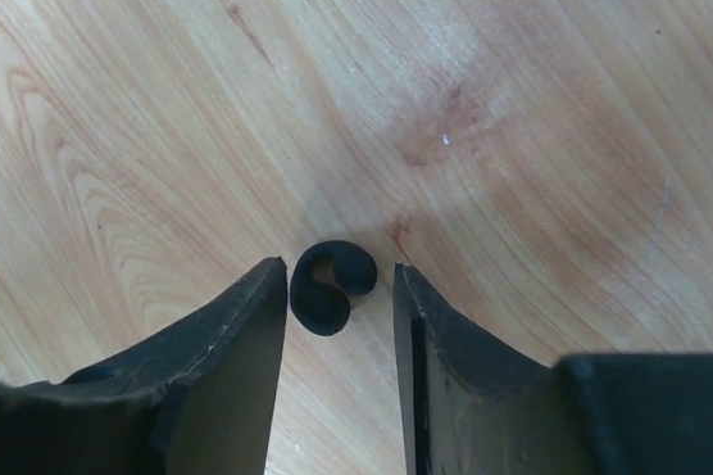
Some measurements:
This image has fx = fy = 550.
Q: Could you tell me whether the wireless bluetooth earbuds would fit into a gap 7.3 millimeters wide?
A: No
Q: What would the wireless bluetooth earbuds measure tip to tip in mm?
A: About 27 millimeters
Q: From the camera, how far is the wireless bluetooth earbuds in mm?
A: About 154 millimeters
